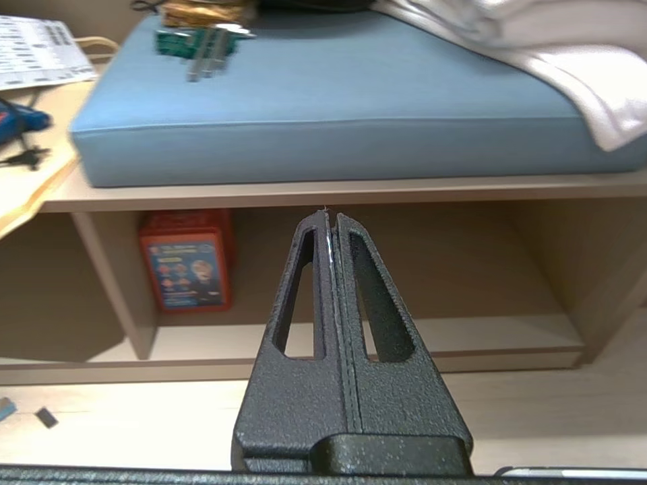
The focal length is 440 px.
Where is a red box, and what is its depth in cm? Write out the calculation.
Pixel: (187, 263)
Opposite edges: (145, 262), (226, 260)
Size in pixels = sqrt((226 - 145)^2 + (262 - 260)^2) = 81 px
Physical size: about 14.1 cm
Depth = focal length * physical size / size in pixels = 440 * 14.1 / 81 = 76.6 cm
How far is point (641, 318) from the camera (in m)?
0.915
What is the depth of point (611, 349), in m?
0.865
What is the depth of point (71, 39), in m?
0.823
